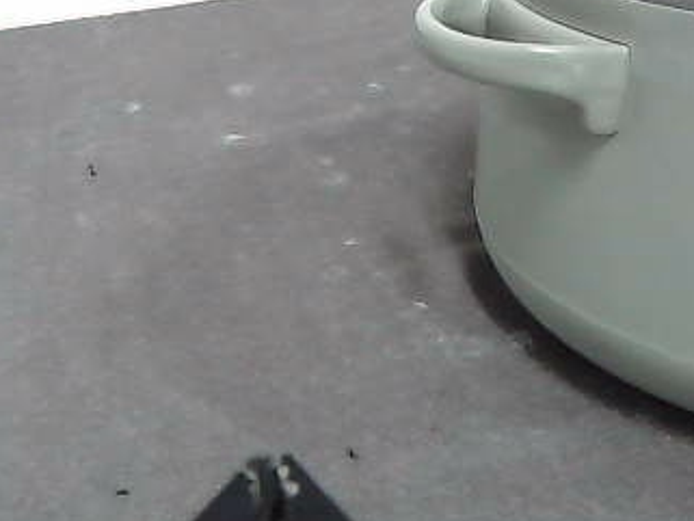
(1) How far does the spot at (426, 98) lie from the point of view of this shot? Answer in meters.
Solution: 0.571 meters from the camera.
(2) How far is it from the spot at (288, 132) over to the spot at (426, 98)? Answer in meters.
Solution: Roughly 0.085 meters in a straight line.
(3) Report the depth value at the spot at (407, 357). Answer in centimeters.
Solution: 36.1 centimeters from the camera.
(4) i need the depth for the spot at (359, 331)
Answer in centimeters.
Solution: Estimated at 37.6 centimeters.
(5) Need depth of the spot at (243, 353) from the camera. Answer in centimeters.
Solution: It's 36.9 centimeters away.
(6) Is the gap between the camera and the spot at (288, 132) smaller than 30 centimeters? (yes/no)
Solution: no
